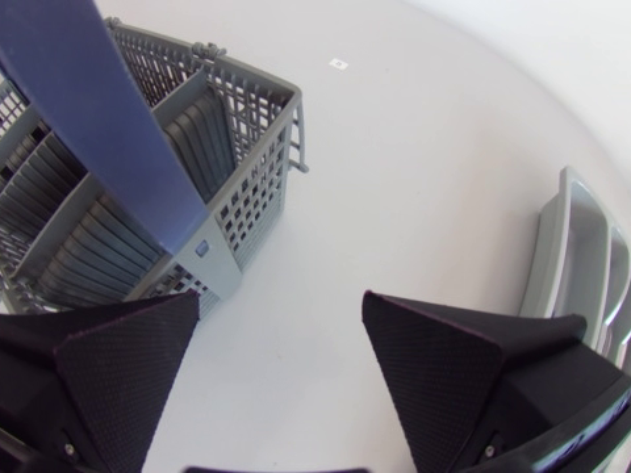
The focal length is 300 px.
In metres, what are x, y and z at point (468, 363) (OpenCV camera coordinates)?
(0.034, 0.027, 0.054)

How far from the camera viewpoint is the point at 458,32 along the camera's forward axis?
0.374m

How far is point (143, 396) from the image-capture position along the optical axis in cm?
6.6

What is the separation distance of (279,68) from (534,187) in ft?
1.030

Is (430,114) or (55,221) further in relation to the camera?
(430,114)

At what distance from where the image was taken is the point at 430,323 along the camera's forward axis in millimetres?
70

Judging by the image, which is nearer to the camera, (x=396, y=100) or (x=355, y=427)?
(x=355, y=427)

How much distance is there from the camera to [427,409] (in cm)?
6.8

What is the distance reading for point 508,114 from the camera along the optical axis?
12.15 inches

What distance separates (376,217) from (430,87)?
0.193 metres

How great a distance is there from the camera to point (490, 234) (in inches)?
9.47

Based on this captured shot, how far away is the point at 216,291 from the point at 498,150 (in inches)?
12.40

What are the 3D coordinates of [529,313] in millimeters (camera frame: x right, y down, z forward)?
(178, 65, 195)

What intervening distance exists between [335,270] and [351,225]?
3.7cm

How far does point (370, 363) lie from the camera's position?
7.60 inches

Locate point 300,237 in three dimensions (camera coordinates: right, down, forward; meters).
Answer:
(-0.011, 0.000, 0.218)

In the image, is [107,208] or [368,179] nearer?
[107,208]

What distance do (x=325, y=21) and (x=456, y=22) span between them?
0.254 metres

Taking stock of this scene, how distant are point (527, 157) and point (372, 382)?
308 mm

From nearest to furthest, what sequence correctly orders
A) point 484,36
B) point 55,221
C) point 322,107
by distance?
point 55,221 < point 322,107 < point 484,36

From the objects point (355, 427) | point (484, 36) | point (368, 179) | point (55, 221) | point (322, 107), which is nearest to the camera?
point (55, 221)

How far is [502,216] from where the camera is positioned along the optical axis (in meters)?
0.250

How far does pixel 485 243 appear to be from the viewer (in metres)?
0.237
